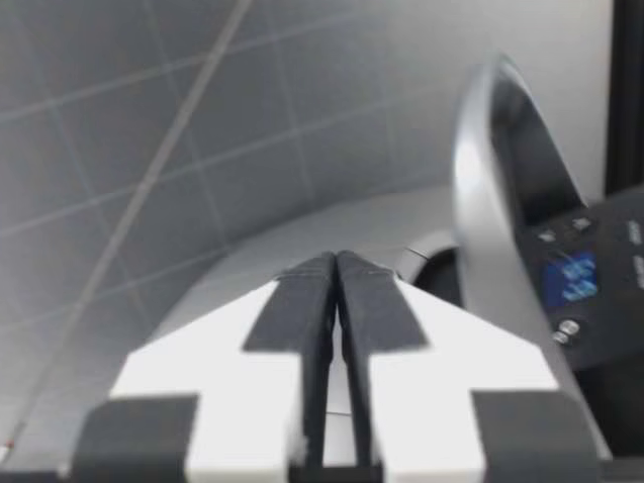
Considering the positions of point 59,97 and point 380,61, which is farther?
point 380,61

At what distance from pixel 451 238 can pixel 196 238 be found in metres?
0.124

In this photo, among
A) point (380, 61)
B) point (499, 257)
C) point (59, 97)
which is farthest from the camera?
point (380, 61)

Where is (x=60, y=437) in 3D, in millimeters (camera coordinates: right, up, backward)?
(-132, -99, -330)

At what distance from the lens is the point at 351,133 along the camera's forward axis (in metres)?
0.323

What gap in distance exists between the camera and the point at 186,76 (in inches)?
10.98

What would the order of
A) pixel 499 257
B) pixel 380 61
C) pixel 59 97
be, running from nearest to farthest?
pixel 499 257 → pixel 59 97 → pixel 380 61

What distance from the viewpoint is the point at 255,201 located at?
1.044 ft

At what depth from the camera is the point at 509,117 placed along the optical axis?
0.666 ft

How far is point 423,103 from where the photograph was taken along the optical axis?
33.1 cm

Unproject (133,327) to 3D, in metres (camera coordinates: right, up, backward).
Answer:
(-0.092, -0.042, -0.320)

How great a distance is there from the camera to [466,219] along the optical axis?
14.2cm

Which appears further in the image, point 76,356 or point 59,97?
point 76,356

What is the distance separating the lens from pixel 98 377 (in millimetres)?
324

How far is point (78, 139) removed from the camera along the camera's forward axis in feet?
0.895

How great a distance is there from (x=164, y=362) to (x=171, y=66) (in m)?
0.230

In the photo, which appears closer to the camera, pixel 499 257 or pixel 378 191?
pixel 499 257

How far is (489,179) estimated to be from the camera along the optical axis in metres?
0.139

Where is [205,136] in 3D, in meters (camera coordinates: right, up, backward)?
(-0.053, 0.048, -0.294)

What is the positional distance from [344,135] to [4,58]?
0.497 ft

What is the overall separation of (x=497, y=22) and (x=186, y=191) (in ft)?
0.585

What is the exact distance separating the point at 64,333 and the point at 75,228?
54mm

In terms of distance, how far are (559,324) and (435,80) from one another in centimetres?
16.9
